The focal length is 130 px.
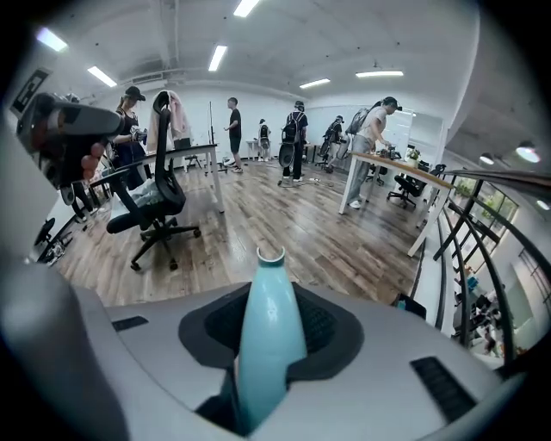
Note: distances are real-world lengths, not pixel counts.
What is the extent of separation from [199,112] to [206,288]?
17.379 ft

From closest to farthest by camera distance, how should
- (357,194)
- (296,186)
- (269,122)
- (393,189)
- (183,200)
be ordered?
(183,200)
(357,194)
(296,186)
(393,189)
(269,122)

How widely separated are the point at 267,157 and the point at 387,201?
423.3 centimetres

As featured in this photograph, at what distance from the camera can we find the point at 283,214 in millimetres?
1524

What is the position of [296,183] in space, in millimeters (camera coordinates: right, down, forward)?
(427, -690, 2518)

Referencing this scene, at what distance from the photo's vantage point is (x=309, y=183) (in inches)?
102.55

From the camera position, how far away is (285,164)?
8.067 feet

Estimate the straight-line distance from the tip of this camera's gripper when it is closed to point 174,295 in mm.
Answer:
931

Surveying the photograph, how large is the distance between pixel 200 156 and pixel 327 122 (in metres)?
5.038

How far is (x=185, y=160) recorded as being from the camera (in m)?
3.408

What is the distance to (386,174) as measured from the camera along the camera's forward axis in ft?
11.029

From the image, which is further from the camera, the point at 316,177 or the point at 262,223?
the point at 316,177

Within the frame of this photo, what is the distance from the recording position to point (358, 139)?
4.533 ft

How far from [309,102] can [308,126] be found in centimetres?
115.5

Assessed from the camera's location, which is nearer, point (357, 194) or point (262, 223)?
point (262, 223)

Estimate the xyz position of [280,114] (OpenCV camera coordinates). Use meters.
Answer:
(0.217, -4.473, 4.679)

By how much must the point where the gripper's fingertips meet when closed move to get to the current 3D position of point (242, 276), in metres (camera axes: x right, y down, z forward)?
(-0.214, 0.336, 0.713)

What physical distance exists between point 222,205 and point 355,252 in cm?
148.4

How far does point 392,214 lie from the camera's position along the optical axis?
1646 mm

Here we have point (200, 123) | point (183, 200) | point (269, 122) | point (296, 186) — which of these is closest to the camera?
point (183, 200)

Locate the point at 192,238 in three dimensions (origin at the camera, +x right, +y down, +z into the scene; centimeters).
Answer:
(-78.5, 18.7, 110.4)

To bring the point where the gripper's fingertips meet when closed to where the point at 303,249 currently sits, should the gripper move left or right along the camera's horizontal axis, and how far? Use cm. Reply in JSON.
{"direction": "right", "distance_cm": 24.3}

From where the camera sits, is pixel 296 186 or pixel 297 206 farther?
pixel 296 186

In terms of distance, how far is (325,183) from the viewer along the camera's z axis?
264.2cm

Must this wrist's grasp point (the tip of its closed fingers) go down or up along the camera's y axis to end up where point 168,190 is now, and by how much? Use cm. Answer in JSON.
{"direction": "up", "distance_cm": 23.3}

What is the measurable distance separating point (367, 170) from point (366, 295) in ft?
5.205

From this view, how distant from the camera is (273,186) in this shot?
7.687 ft
